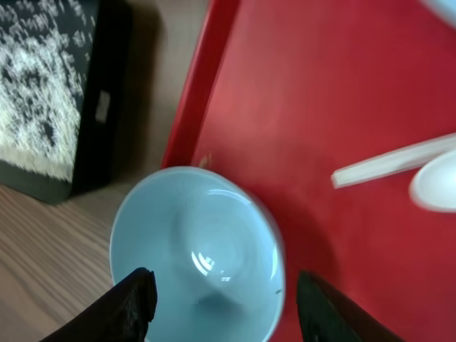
quick check: the white spoon handle at <407, 158> left or right of the tool tip
Answer:
Right
tcp to the white spoon handle at <407, 158> along the approach axis, how far
Answer:
86 mm
